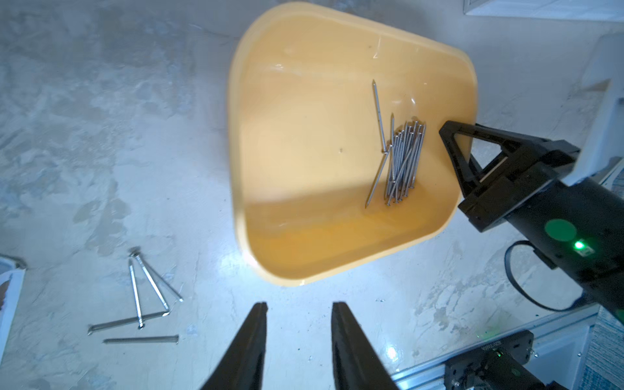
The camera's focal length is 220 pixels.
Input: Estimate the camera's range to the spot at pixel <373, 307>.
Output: ~32.0 centimeters
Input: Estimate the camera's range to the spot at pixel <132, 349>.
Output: ~24.4 centimeters
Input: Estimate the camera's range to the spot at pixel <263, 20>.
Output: ~12.3 centimeters
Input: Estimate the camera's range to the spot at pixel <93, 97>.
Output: ~18.8 centimeters
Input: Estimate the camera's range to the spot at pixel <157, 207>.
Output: ~22.0 centimeters
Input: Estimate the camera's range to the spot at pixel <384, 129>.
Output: ~25.8 centimeters
